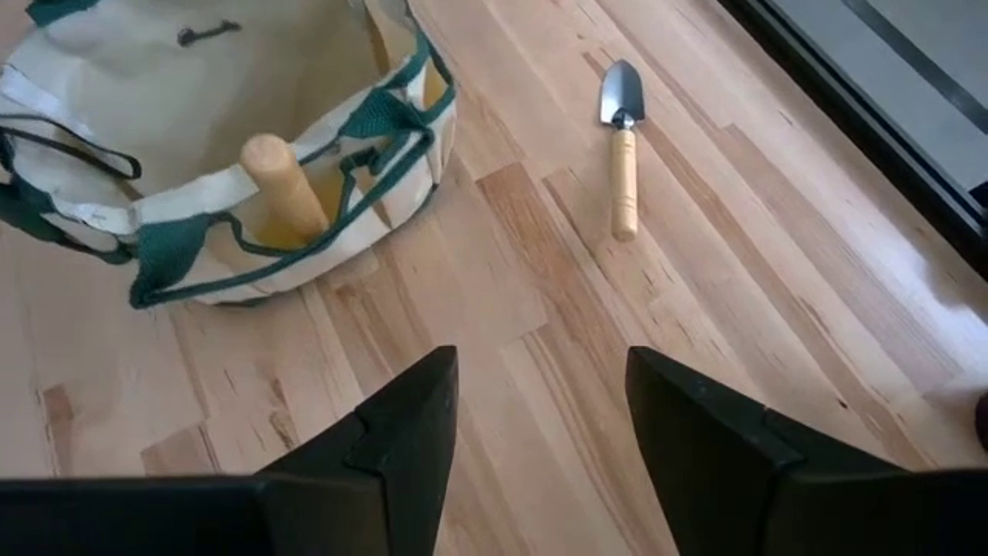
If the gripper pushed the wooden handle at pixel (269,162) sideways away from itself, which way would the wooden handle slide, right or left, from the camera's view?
Left

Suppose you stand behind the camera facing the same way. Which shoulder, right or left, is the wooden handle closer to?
Left

